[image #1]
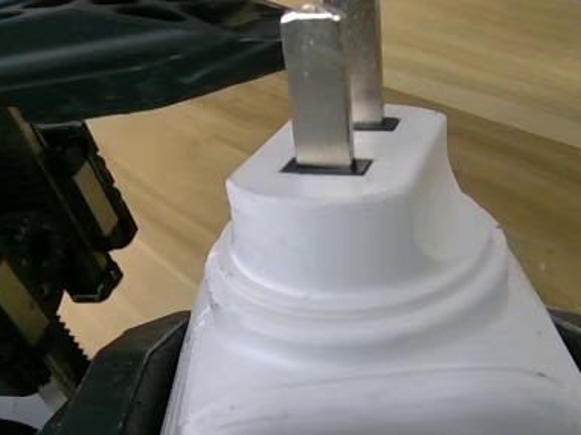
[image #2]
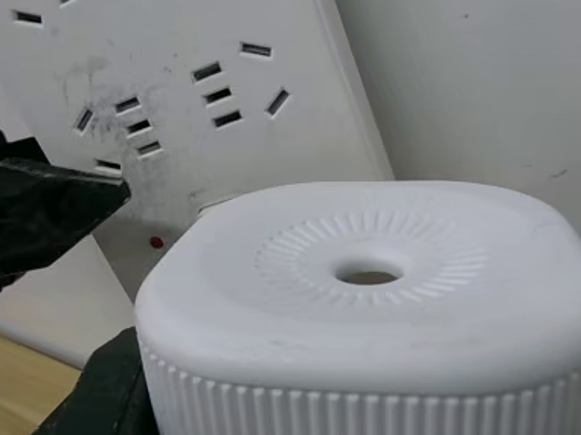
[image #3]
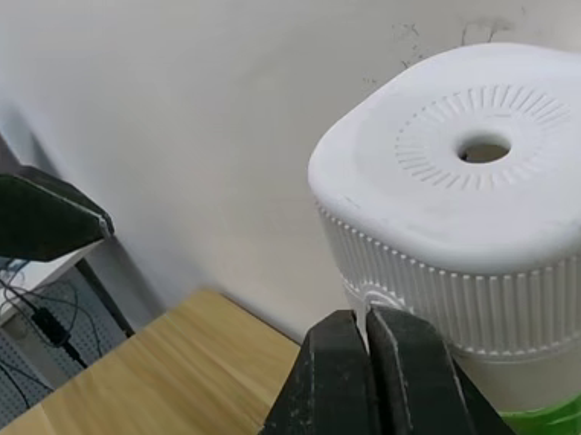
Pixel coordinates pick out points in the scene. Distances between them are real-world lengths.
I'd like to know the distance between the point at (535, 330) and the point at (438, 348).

18 mm

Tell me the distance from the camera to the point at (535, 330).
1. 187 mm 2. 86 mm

2

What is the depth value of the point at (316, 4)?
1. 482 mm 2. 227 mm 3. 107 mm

2

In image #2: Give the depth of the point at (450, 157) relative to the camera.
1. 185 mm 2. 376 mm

1

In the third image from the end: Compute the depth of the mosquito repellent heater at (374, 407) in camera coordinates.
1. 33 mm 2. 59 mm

2

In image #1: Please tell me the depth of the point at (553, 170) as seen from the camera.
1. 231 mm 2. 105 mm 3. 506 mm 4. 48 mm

1

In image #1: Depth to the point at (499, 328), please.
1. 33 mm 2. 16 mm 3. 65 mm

3

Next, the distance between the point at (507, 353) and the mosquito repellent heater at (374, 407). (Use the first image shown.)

16 mm

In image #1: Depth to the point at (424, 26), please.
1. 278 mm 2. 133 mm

1

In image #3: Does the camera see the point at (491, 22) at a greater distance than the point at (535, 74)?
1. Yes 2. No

1

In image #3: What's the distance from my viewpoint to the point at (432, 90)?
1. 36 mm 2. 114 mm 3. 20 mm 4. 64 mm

2

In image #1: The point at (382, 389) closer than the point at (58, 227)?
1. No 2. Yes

2

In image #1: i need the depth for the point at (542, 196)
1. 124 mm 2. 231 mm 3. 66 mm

2

